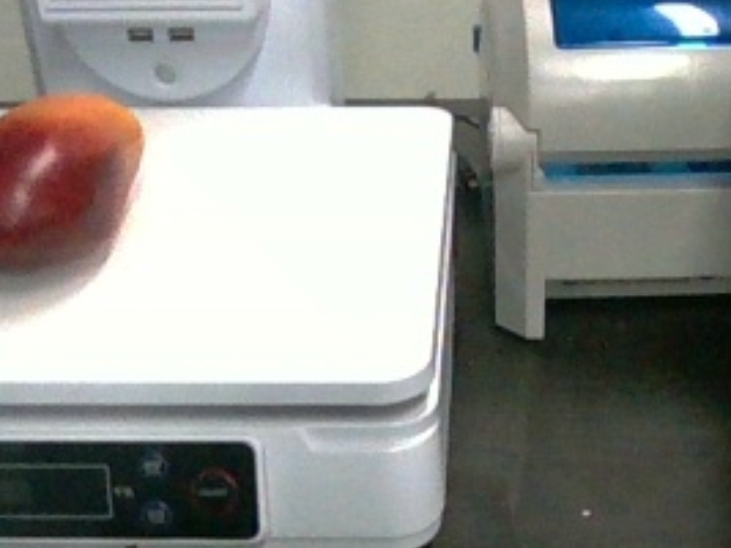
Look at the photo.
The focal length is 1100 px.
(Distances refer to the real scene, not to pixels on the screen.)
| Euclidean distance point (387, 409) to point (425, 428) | 16 mm |
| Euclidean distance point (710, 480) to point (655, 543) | 50 mm |
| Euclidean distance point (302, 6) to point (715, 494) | 391 mm |
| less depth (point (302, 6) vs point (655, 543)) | point (655, 543) |
